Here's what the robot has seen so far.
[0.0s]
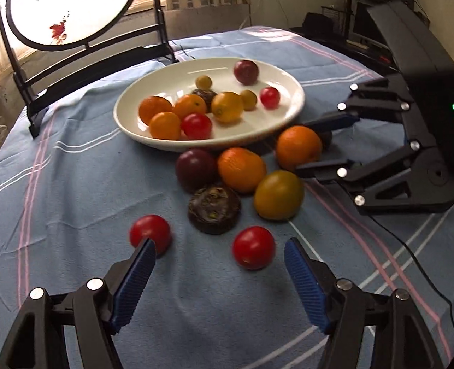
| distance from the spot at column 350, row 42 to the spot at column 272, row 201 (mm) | 1299 |
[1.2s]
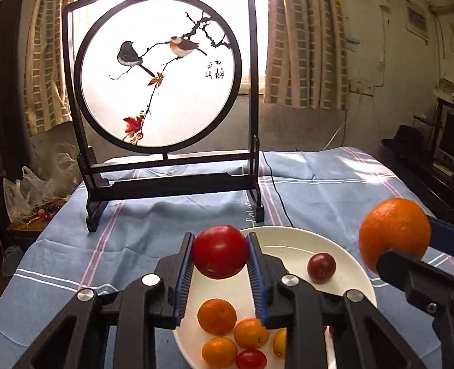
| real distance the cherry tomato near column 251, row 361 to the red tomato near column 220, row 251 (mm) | 154 |
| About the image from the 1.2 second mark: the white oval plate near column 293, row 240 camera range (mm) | 318 |
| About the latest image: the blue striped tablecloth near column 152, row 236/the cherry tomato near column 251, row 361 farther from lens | blue striped tablecloth |
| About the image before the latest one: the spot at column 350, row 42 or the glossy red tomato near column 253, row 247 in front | glossy red tomato near column 253, row 247 |
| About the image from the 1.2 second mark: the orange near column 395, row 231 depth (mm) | 79 |
